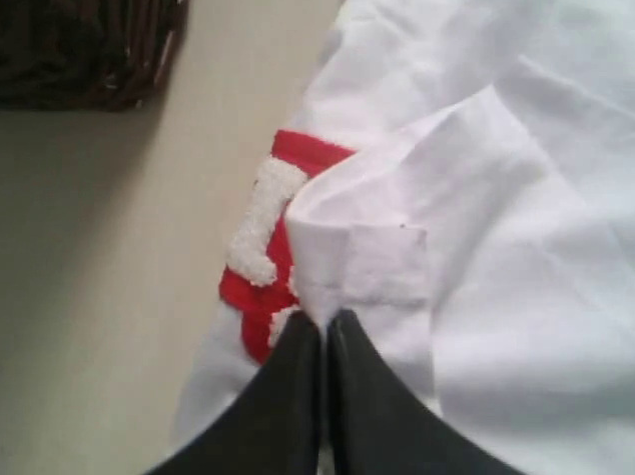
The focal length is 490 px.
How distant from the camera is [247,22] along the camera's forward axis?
242 mm

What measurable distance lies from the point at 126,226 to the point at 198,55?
0.093 m

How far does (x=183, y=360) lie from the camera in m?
0.224

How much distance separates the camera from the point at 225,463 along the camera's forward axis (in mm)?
62

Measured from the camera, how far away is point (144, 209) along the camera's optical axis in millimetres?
242

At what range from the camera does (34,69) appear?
224 millimetres

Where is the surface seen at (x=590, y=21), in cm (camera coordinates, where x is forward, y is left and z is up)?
(19.9, -11.1, 8.8)

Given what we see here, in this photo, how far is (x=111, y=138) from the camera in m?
0.255

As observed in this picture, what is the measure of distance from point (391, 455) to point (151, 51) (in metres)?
0.218

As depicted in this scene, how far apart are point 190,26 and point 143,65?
0.135ft

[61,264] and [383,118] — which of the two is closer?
[383,118]

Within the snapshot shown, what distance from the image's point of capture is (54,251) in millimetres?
254

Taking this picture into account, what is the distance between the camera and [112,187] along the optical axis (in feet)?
0.820

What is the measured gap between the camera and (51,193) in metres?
0.260

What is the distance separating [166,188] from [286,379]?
17.6 centimetres

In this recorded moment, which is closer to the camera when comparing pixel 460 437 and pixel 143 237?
pixel 460 437

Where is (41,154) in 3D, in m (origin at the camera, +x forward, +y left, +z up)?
(0.267, 0.149, 0.045)

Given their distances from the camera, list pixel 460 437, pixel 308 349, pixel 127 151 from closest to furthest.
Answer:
pixel 460 437 → pixel 308 349 → pixel 127 151

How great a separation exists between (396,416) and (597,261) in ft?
0.464

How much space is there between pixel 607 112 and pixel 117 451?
0.820ft

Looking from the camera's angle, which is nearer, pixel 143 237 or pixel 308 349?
pixel 308 349

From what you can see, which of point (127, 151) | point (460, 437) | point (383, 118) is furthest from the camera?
point (127, 151)

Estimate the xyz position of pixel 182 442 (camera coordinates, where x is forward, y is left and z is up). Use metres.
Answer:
(0.216, 0.057, -0.087)
